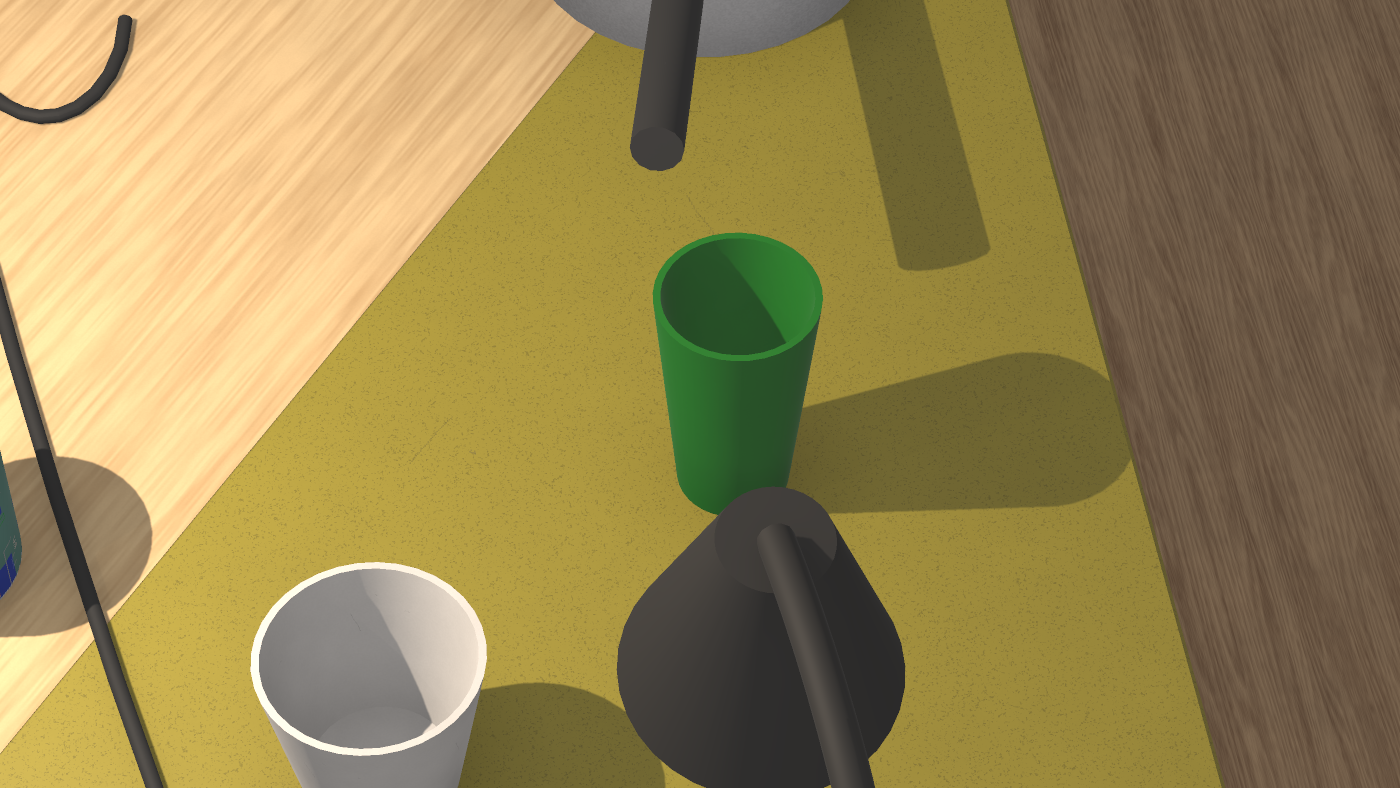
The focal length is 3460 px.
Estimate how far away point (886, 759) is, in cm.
134.6
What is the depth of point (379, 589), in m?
1.313
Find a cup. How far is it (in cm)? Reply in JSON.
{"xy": [735, 395], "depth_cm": 134.7}
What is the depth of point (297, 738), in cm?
125.7
